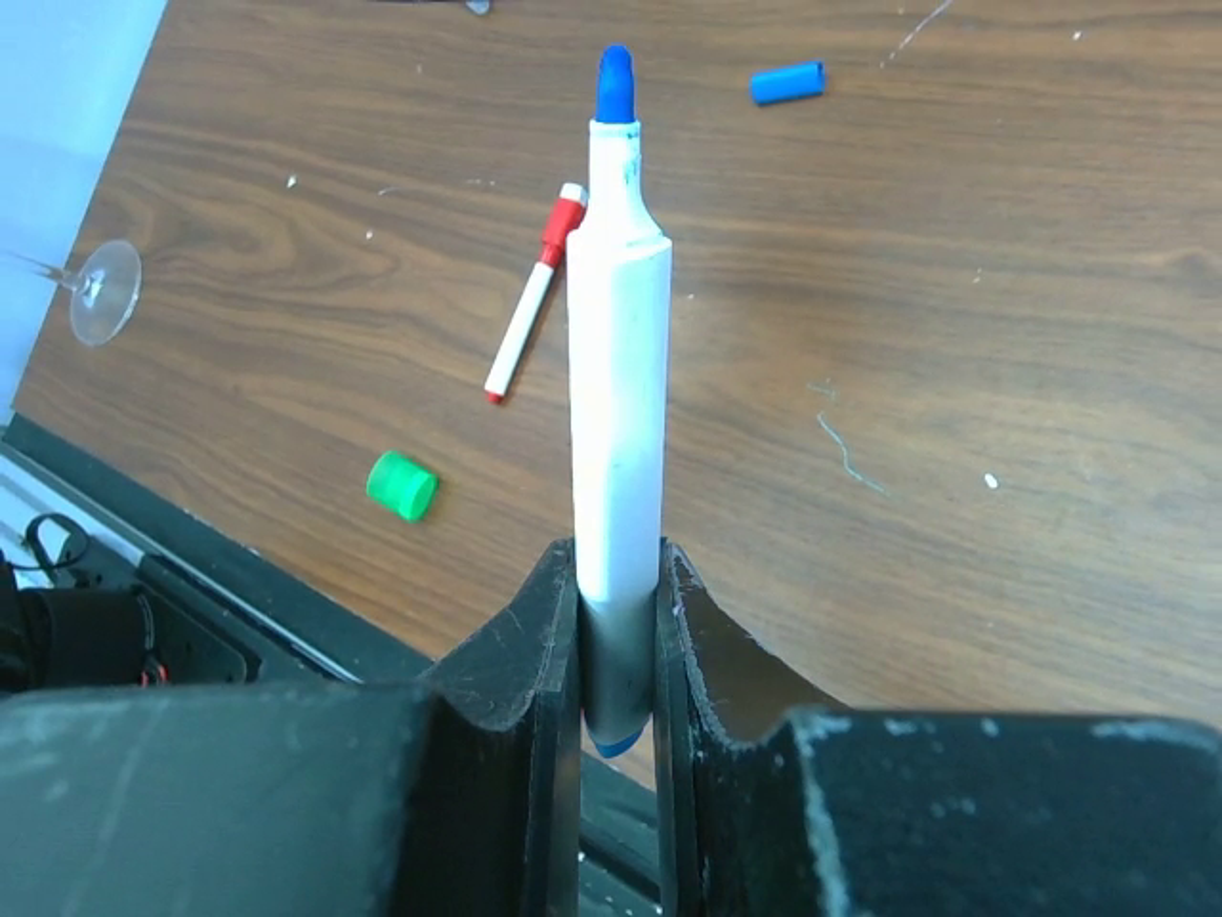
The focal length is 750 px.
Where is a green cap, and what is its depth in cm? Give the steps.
Position in the image: (401, 486)
Endpoints: (372, 468), (430, 502)
Span in pixels = √((430 - 372)² + (502 - 468)²) = 67 px
Physical span ≈ 3.4 cm
Depth = focal length · physical span / span in pixels = 750 · 3.4 / 67 = 38.1 cm
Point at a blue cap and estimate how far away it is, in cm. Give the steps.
Position in the image: (799, 81)
Endpoints: (752, 89), (823, 76)
Span in pixels = √((823 - 752)² + (89 - 76)²) = 72 px
Physical span ≈ 3.1 cm
Depth = focal length · physical span / span in pixels = 750 · 3.1 / 72 = 32.3 cm
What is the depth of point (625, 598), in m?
0.114
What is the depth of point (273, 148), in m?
0.486
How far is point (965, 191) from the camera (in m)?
0.292
